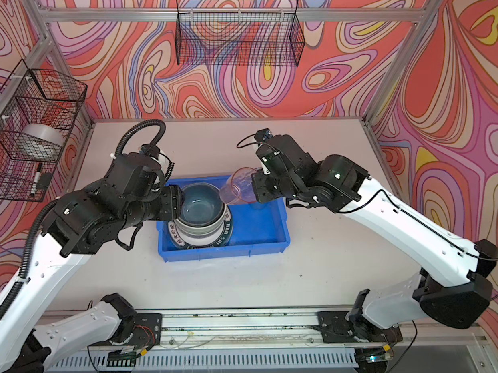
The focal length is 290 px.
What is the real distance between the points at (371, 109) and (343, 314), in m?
0.83
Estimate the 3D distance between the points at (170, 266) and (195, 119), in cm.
63.7
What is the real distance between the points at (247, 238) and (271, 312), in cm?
20.8
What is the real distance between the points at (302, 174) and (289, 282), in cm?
47.4
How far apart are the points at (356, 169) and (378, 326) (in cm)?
39.1
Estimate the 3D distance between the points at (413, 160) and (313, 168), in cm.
70.7
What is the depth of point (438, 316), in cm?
45.7
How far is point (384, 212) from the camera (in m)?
0.43
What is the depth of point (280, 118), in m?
1.28
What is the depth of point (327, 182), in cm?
44.6
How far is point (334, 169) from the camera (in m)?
0.46
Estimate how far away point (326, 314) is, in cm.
76.7
